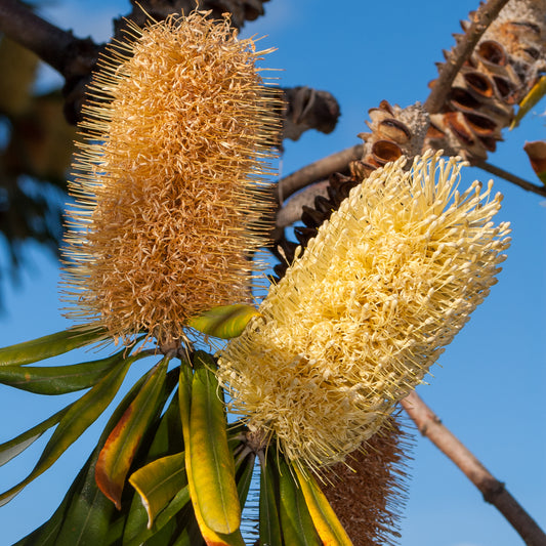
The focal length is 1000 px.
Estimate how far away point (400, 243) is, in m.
0.332
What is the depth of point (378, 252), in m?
0.333
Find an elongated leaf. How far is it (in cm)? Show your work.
Location: (211, 452)
Edge pixels: (199, 351), (221, 532)
Size in the image = √((221 - 199)² + (532 - 351)²) = 182 px
Physical size ≈ 6.0 cm
Distance from the camera = focal length · physical size / size in the image = 1000 · 6.0 / 182 = 33.0 cm
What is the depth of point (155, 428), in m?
0.375
